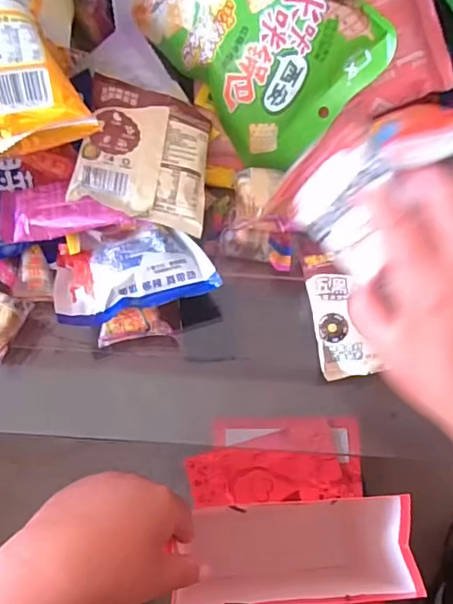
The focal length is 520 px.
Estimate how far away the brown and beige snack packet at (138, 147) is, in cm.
35.7
